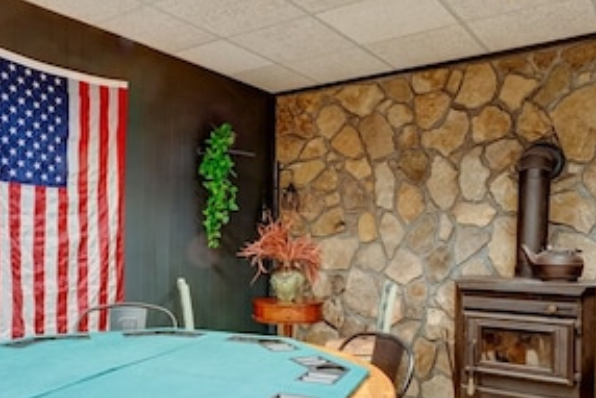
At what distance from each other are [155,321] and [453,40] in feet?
8.70

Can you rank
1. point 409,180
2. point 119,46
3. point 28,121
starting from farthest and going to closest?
point 409,180
point 119,46
point 28,121

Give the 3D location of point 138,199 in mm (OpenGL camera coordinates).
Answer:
(-1064, -7, -3654)

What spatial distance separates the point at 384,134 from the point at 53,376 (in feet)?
10.6

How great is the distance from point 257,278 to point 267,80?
63.2 inches

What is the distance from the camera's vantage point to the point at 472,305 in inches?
126

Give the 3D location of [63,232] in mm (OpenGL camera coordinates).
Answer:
(-1373, -199, -3183)

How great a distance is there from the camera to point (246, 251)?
4.14 metres

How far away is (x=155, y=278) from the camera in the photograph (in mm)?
3758

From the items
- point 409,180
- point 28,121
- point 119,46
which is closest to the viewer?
point 28,121

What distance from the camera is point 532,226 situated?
3.55m

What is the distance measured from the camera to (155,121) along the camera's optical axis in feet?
12.5

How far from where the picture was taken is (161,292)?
380 centimetres

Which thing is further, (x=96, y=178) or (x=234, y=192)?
(x=234, y=192)

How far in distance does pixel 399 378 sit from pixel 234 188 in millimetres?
2671

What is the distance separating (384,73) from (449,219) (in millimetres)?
1199

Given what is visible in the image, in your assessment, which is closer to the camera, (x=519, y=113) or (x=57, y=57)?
(x=57, y=57)

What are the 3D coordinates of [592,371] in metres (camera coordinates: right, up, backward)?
(1.50, -0.90, -2.99)

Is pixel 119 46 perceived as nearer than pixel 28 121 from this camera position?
No

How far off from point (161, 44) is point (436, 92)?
6.37ft

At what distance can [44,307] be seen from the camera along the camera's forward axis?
305cm

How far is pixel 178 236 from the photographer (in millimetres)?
3953

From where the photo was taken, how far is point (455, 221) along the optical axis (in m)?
4.01
